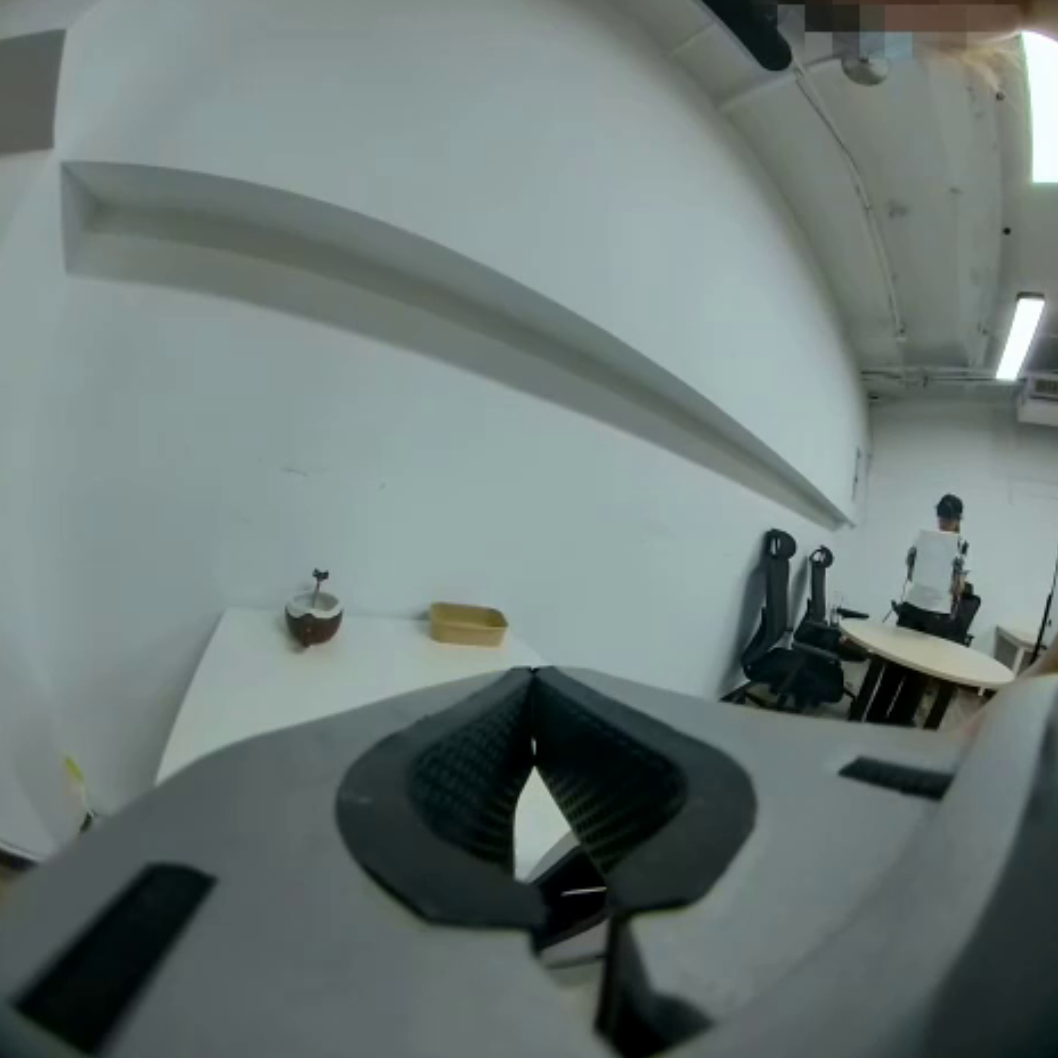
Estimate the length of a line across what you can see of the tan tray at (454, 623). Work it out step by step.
Real span ≈ 15.6 cm
Edges: (430, 621), (505, 629)
Span in the image = sqrt((505 - 430)^2 + (629 - 621)^2) = 75 px
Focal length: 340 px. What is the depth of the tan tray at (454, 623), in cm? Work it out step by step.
Depth = focal length * real span / span in the image = 340 * 15.6 / 75 = 70.7 cm
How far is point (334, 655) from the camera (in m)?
0.512
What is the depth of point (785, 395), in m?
1.358
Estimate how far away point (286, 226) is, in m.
0.460
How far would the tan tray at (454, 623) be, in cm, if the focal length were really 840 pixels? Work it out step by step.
Depth = focal length * real span / span in the image = 840 * 15.6 / 75 = 174.7 cm
